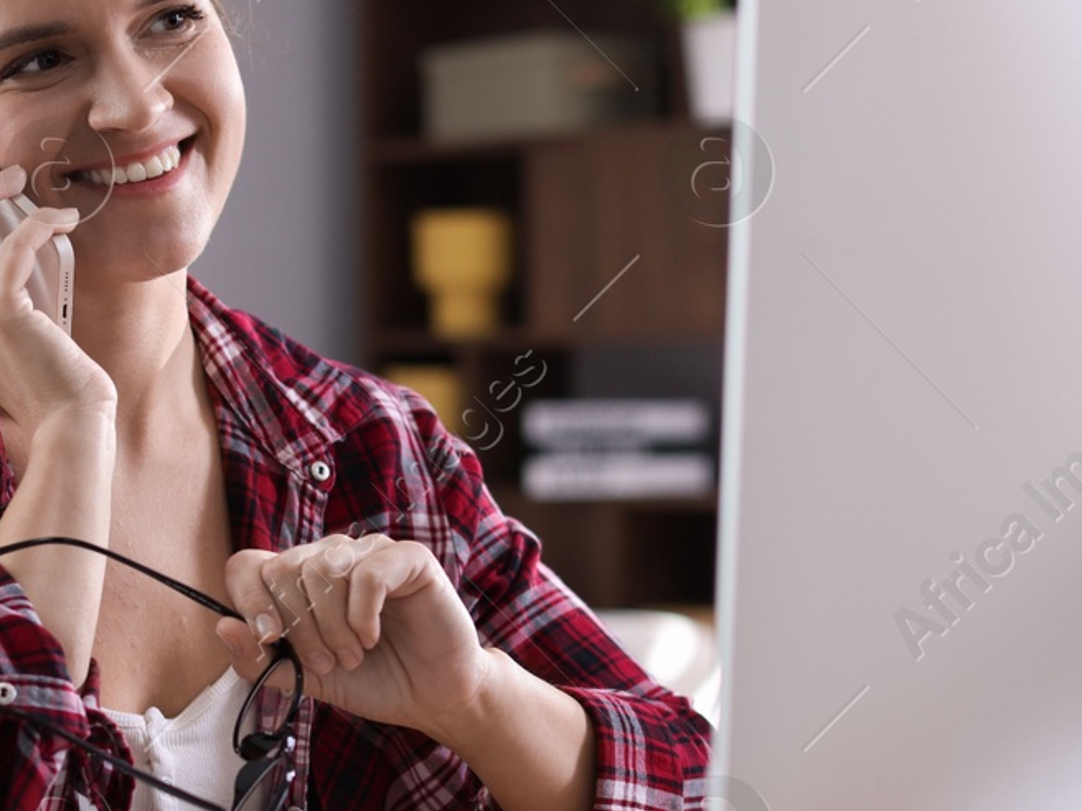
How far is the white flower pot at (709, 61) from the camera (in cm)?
422.7
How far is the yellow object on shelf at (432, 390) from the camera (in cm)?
475.4
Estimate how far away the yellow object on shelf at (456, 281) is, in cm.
471.9
